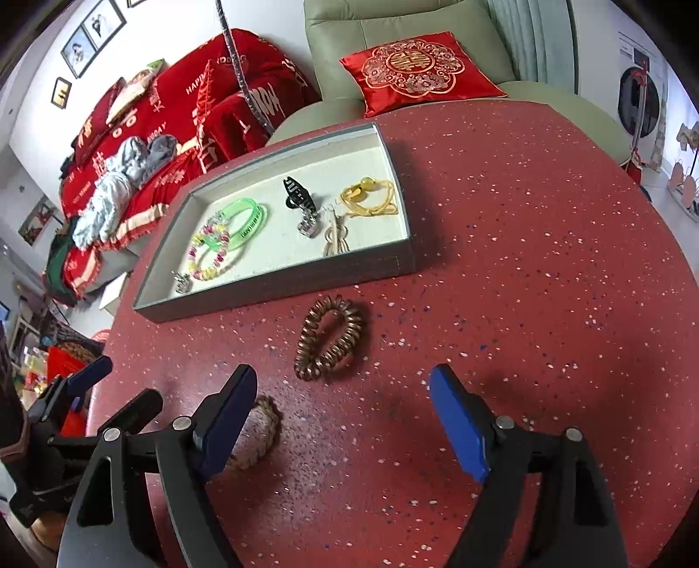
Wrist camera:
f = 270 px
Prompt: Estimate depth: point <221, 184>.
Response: 33.7 cm

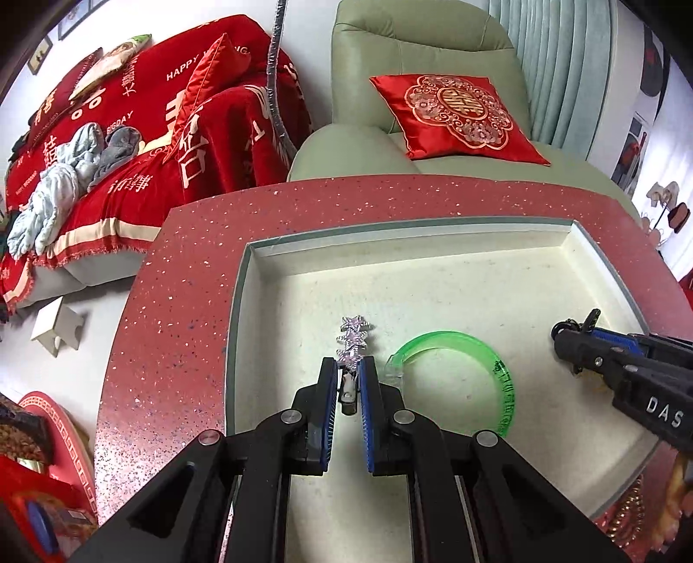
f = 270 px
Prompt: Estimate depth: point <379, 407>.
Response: 8.6 cm

